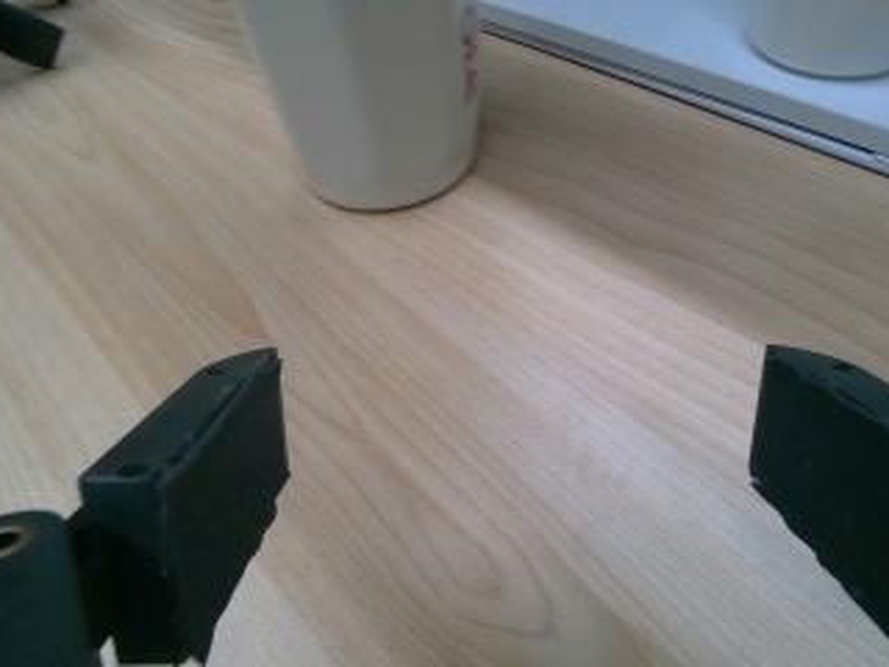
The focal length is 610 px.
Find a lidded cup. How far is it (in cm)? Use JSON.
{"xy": [365, 95], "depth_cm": 18.4}
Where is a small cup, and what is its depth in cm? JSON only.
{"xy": [843, 31], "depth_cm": 21.1}
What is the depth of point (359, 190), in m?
0.214
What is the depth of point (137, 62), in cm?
32.1
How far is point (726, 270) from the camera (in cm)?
19.3
